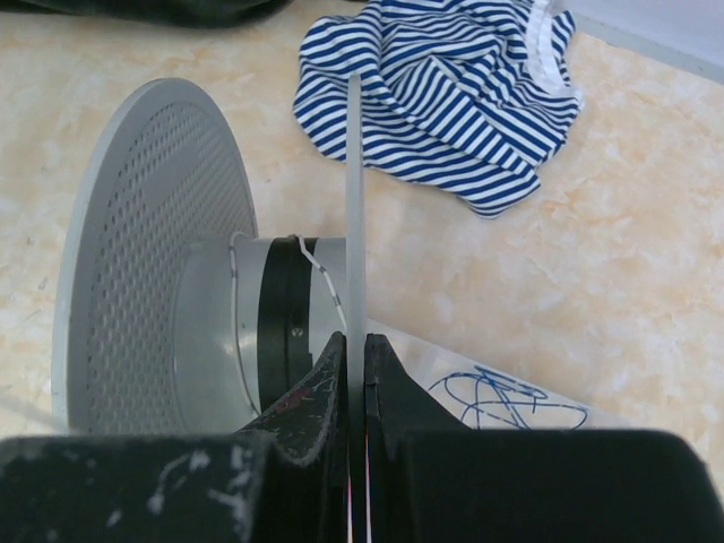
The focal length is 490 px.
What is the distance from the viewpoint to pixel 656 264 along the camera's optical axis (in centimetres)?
40.3

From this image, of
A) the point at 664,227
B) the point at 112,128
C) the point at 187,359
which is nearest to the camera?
the point at 112,128

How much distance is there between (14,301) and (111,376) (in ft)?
1.117

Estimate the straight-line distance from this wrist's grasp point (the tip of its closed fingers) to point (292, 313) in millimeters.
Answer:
28

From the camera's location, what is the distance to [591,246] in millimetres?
405

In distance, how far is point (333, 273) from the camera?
0.546 ft

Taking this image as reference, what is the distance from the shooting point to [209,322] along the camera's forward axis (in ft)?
0.527

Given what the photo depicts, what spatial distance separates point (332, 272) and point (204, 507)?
13.7 cm

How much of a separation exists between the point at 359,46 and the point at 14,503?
0.408 meters

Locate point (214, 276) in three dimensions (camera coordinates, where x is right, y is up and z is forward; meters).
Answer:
(-0.050, -0.002, 0.166)

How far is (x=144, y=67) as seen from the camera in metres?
0.434

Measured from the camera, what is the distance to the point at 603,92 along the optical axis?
0.436 meters

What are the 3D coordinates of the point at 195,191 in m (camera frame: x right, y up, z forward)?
(-0.058, 0.028, 0.173)

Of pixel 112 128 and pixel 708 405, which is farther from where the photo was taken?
pixel 708 405

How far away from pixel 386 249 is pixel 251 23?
0.240 meters

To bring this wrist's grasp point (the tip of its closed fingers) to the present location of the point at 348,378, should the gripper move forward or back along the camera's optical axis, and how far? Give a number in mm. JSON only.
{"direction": "back", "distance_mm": 40}

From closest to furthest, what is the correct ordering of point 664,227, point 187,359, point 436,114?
1. point 187,359
2. point 436,114
3. point 664,227

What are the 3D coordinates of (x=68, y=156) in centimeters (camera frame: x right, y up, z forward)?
(-24.6, 9.6, 41.6)

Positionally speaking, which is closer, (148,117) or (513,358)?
(148,117)

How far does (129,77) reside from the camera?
0.432 meters

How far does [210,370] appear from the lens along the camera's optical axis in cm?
16.0

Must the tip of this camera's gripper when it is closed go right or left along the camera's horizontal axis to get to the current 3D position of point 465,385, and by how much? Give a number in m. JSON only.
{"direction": "right", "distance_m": 0.080}

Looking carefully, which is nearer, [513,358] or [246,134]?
[513,358]

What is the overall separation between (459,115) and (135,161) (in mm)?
289

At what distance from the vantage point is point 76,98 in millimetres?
427

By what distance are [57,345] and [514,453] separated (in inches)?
4.13

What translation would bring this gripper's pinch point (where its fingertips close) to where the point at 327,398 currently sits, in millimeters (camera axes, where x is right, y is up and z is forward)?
(-7, -3, -56)
